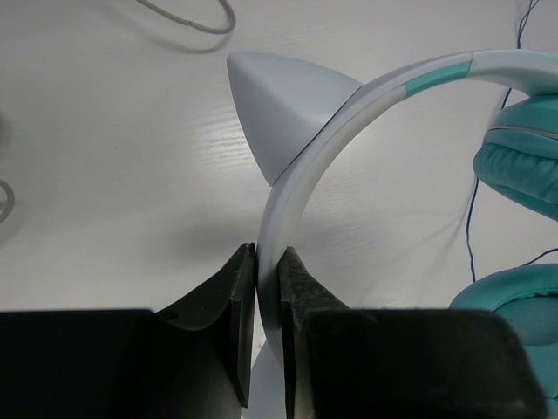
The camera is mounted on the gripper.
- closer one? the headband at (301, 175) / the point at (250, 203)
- The headband at (301, 175).
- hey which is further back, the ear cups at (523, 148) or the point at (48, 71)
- The point at (48, 71).
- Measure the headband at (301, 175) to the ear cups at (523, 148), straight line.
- Approx. 8.4 cm.
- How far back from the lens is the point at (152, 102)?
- Approx. 29.3 cm.
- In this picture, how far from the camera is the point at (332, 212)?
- Approx. 33.0 cm.
